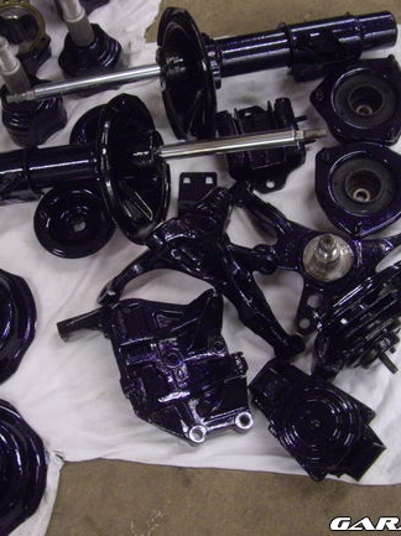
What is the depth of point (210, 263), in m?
1.048
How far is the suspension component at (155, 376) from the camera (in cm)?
108.4
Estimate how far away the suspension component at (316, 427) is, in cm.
109.2
